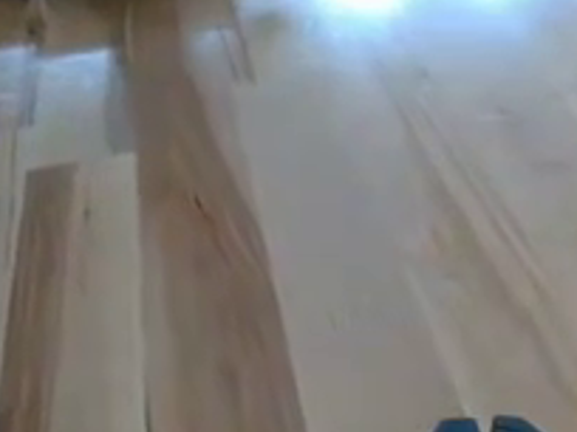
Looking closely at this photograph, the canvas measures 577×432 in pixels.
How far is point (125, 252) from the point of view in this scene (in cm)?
33.9

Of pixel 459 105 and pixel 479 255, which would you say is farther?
pixel 459 105

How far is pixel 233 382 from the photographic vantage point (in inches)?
10.89

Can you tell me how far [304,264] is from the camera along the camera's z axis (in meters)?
0.320

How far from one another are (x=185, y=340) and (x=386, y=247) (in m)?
0.077

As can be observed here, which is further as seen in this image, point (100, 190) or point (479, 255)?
point (100, 190)

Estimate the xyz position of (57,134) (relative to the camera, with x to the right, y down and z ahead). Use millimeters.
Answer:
(-99, -34, 421)

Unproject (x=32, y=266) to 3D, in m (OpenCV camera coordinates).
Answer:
(-0.090, 0.019, 0.340)

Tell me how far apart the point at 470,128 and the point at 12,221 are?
184 millimetres

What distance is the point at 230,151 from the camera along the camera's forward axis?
388 mm

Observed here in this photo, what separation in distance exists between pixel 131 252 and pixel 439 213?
0.111 metres

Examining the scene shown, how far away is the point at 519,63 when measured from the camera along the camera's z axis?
419mm

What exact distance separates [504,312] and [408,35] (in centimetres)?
21.1

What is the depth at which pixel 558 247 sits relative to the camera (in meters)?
0.307

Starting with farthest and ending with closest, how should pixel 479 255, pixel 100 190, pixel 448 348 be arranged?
1. pixel 100 190
2. pixel 479 255
3. pixel 448 348

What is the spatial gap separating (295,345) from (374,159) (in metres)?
0.109

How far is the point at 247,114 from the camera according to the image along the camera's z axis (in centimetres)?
41.4

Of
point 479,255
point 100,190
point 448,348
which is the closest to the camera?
point 448,348

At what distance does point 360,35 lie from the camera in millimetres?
465

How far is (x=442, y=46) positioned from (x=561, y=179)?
12.5 centimetres

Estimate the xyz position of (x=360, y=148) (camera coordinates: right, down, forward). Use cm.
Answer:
(3.0, -2.7, 37.7)

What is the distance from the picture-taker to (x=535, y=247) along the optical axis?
30.8 centimetres
